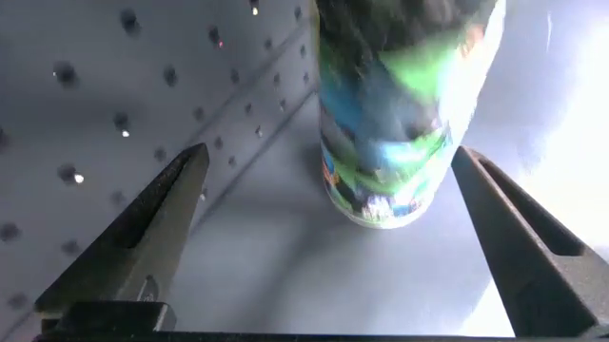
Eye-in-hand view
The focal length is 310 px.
Q: Check which of pixel [226, 156] and pixel [23, 114] is farther from the camera. Answer in JSON.
A: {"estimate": "pixel [226, 156]"}
Q: Judging by depth only, is pixel [388, 234] nearer to the viewer than pixel [102, 151]? Answer in JSON.
A: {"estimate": false}
Q: is pixel [23, 122] closer than 54 millimeters to the camera
Answer in JSON.
A: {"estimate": false}
Q: Is pixel [113, 54] in excess of 60 millimeters from the lens? Answer in JSON.
A: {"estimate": true}
